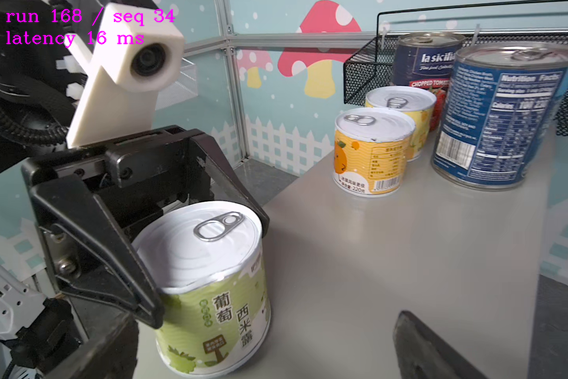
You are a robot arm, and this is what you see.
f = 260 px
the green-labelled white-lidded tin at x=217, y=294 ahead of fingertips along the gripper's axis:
1.0 in
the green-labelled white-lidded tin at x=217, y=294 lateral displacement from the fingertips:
left: 0.8 in
